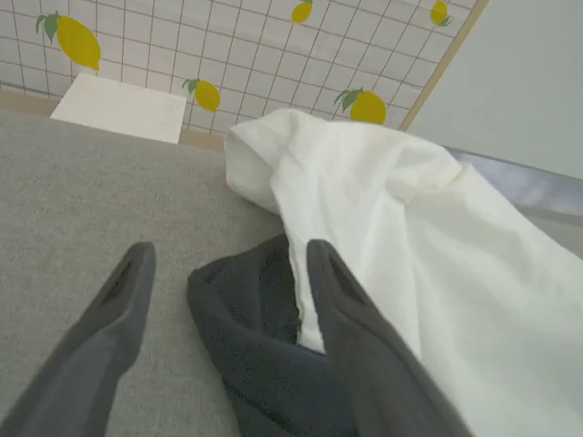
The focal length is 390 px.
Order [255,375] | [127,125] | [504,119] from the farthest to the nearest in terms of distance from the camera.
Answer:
[504,119] → [127,125] → [255,375]

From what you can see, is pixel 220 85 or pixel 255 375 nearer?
pixel 255 375

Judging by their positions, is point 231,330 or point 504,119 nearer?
point 231,330

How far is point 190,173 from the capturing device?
0.30m

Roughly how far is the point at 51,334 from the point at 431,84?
2.745ft

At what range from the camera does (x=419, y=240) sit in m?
0.26

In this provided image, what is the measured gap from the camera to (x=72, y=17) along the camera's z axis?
64.9 centimetres

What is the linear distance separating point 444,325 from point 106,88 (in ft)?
2.40

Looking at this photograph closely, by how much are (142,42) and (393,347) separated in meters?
0.77

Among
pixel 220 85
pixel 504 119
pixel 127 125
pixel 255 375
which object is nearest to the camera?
pixel 255 375

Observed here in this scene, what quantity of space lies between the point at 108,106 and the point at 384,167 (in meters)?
0.62

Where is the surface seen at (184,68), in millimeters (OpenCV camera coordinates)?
(-209, -295, 747)

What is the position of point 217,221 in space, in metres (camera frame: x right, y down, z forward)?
(-0.050, 0.002, 0.264)

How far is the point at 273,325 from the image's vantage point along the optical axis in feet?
0.65

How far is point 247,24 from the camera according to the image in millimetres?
708

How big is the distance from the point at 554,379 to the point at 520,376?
20 mm

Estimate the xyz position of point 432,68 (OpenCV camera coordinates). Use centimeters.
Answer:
(26.5, -28.8, 81.5)

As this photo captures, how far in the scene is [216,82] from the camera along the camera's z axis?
0.78 meters

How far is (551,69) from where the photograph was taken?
1067 mm

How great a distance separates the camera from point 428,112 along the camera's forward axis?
43.47 inches

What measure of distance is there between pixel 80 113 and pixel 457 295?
65.6 centimetres

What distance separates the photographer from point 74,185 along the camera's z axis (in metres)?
0.24

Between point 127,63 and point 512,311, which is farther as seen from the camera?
point 127,63
